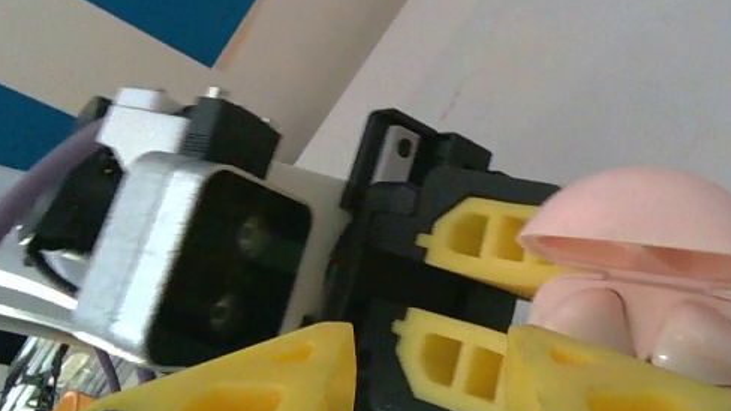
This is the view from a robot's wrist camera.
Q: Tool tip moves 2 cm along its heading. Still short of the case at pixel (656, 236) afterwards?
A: no
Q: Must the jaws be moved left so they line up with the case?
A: no
